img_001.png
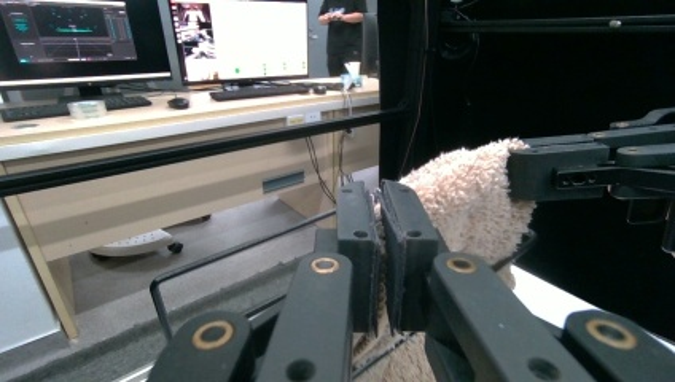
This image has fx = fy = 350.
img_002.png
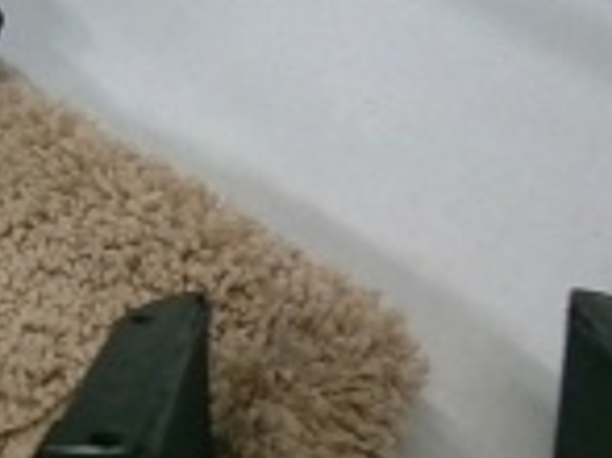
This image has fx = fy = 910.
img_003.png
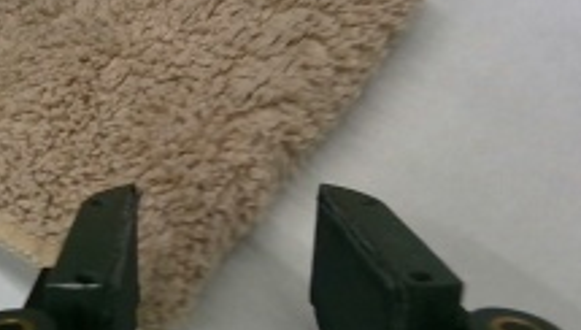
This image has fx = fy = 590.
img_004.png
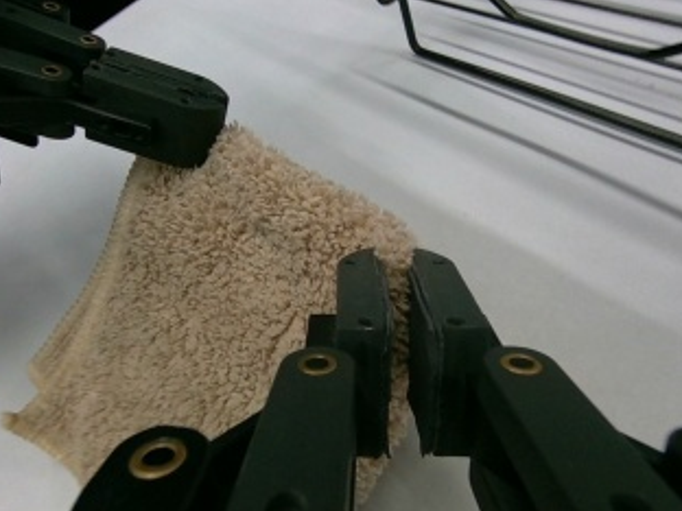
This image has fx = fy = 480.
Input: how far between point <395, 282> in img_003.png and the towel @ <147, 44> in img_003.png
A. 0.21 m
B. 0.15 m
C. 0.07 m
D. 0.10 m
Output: D
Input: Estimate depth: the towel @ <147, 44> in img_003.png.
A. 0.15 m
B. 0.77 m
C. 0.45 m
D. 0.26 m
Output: A
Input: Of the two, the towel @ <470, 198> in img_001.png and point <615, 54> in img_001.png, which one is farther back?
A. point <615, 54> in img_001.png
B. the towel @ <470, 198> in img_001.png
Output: A
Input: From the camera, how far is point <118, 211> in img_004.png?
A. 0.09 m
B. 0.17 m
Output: B
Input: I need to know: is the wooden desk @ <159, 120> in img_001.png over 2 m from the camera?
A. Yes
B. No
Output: B
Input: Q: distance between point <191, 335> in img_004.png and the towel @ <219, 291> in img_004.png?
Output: 0.02 m
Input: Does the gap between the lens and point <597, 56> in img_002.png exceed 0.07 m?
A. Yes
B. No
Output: A
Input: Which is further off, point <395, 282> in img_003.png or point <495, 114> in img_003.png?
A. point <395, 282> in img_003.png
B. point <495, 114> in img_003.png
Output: B
